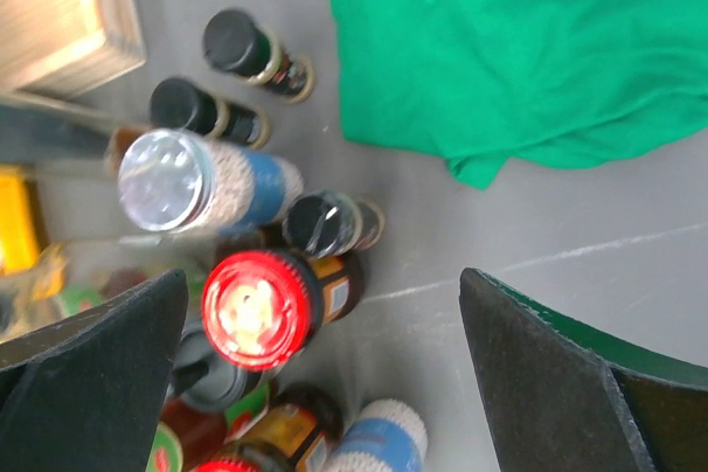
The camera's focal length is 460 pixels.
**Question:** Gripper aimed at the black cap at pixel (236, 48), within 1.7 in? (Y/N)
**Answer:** N

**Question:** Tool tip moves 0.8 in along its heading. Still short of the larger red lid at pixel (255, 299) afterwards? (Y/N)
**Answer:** Y

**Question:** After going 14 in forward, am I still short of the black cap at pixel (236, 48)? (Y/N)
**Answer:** N

